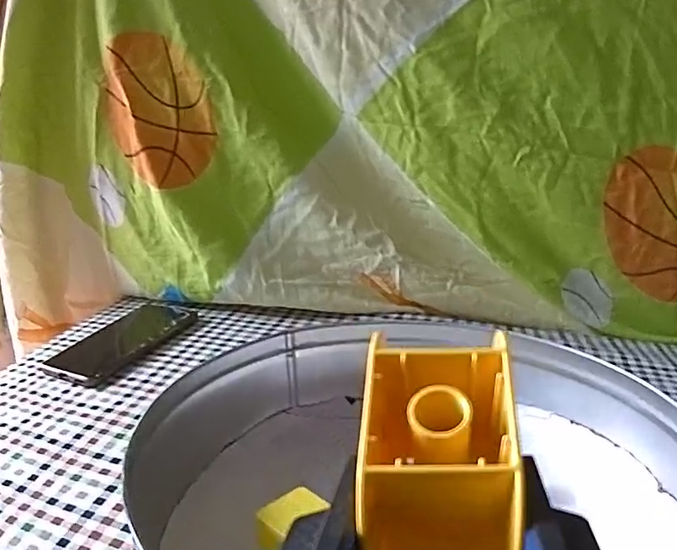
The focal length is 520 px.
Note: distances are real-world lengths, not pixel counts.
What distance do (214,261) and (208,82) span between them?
178mm

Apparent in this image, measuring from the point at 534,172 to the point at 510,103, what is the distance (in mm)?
68

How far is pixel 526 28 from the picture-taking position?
0.401 m

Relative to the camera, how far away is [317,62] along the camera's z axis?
46.0 centimetres

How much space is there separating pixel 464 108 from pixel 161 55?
30.4cm

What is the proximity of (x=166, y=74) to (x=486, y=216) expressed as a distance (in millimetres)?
349

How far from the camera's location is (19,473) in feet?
0.846

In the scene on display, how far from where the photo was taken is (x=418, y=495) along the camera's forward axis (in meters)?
0.090

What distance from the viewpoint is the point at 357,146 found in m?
0.483

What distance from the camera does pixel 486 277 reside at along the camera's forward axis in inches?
19.68

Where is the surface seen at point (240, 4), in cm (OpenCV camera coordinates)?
(-10.7, -26.9, 45.8)

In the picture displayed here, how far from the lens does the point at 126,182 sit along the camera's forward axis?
50.6 centimetres

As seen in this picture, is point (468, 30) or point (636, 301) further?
point (636, 301)

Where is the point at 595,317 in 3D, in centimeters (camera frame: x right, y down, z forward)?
(26.8, 4.1, 49.0)

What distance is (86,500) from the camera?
24.2 centimetres

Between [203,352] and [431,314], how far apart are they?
23.3 cm

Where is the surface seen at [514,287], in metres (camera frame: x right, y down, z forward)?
(0.176, 0.011, 0.498)

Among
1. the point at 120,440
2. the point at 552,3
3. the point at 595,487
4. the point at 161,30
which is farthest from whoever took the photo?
the point at 161,30

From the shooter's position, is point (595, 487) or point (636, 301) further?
point (636, 301)

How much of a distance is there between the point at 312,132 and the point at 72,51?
301mm

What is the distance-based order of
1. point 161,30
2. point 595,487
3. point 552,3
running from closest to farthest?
point 595,487, point 552,3, point 161,30

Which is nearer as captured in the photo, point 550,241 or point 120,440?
point 120,440

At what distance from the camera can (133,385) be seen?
1.230 feet
